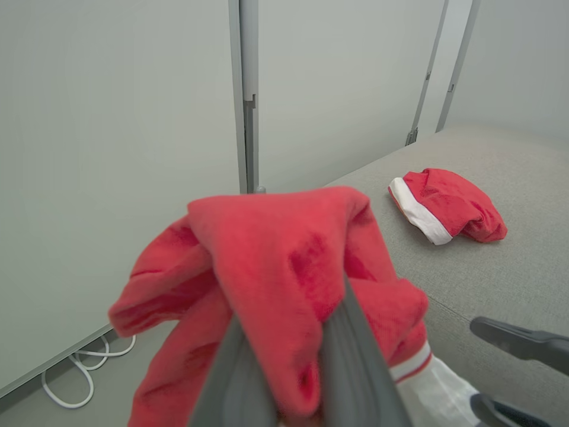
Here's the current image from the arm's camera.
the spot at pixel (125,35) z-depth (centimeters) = 46.6
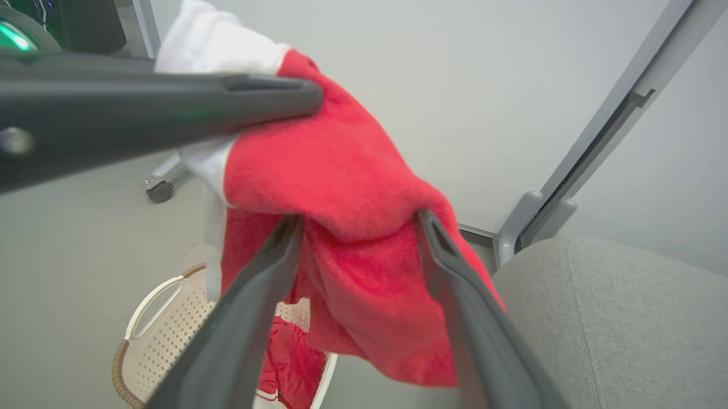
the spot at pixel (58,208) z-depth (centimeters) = 70.6
